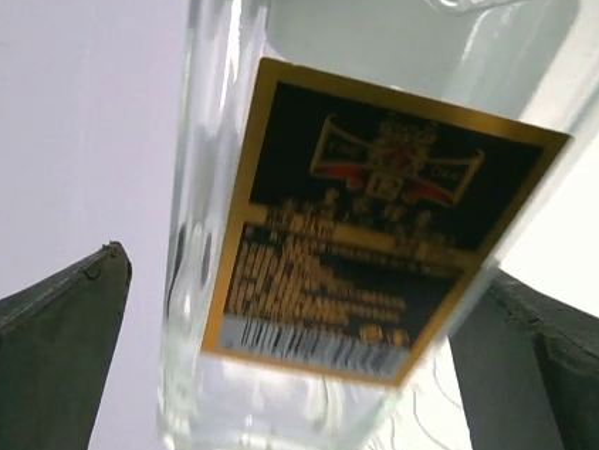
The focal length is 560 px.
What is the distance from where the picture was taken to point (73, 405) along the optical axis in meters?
0.118

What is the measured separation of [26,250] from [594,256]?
20.61 inches

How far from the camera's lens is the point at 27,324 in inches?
3.88

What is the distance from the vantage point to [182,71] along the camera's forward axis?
639 millimetres

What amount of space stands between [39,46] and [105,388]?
1.235 feet

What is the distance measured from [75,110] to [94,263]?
1.678 ft

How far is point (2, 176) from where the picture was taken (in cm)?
56.3

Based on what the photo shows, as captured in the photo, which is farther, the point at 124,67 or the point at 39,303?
the point at 124,67

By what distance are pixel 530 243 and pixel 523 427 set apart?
28.8 centimetres

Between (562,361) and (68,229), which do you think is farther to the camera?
(68,229)

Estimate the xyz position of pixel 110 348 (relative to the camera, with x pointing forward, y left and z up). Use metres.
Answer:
(0.141, 0.047, -0.031)

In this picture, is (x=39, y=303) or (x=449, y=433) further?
(x=449, y=433)

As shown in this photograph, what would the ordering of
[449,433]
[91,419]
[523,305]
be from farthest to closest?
[449,433] > [91,419] > [523,305]

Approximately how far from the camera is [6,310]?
0.337ft

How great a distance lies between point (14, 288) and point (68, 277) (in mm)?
520

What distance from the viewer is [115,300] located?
0.144 metres

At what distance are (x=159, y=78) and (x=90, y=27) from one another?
8.9cm

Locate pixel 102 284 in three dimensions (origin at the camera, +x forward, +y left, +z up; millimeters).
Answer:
(134, 47, -14)

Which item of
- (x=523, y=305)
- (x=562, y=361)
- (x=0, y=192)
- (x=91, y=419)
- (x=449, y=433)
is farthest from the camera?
(x=0, y=192)

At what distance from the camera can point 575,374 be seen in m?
0.078

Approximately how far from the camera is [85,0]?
58.2cm

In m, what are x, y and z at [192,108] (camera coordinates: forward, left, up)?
(0.649, 0.126, 0.137)

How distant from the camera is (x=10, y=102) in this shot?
0.559 metres
